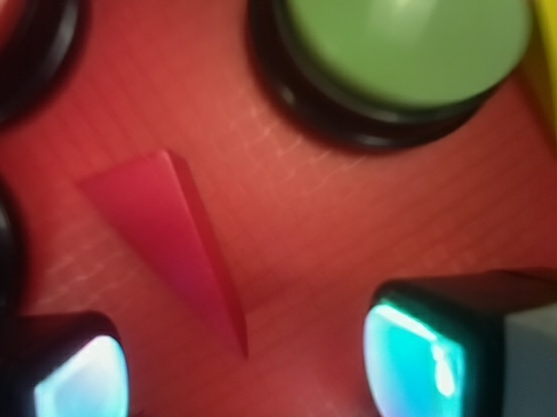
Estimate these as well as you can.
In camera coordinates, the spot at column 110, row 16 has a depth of 0.10 m.
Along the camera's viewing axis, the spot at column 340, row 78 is 0.09 m out.
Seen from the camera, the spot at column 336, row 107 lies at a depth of 0.10 m.
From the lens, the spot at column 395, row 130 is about 0.10 m away.
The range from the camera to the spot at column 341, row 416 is 0.12 m.
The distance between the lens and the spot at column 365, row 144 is 0.11 m.
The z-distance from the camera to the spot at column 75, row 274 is 0.10 m.
